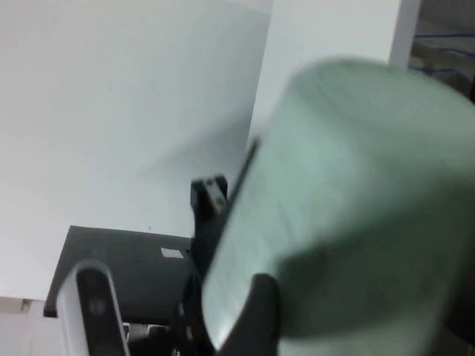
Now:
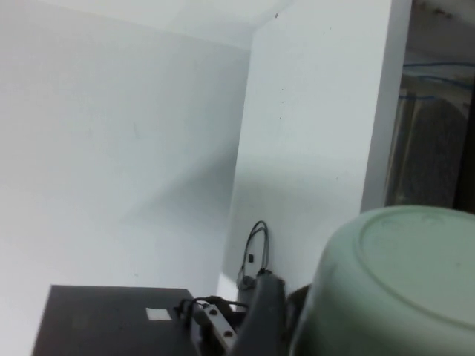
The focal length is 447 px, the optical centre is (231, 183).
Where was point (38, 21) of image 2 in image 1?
out of view
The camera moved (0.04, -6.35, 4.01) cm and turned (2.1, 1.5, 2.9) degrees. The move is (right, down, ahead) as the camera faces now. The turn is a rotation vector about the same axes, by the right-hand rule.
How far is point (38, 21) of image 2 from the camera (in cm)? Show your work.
Match in image 1: out of view, so can't triangulate
Estimated depth ≈ 112.0 cm
